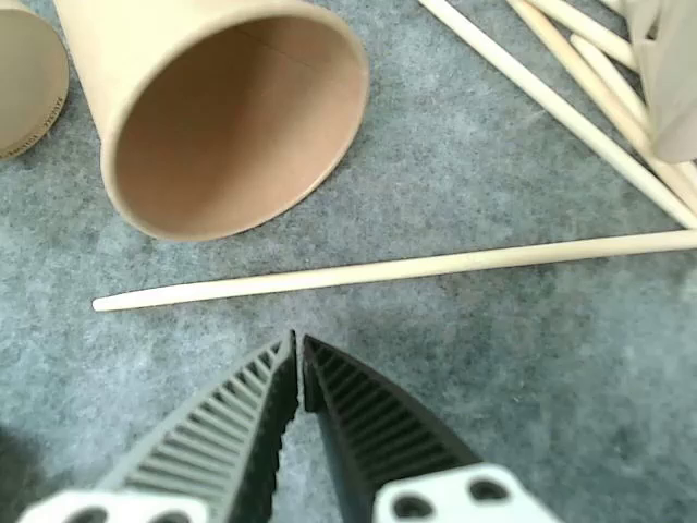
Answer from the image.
Find the depth of the spot at (212, 399). Answer in inches. Digits only.
4
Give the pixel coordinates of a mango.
not found
What's the depth of the spot at (247, 160) in this frame? Answer in inches. Digits only.
7
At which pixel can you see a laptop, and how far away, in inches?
no laptop in view
Find a single chopstick and give the pixel.
(403, 266)
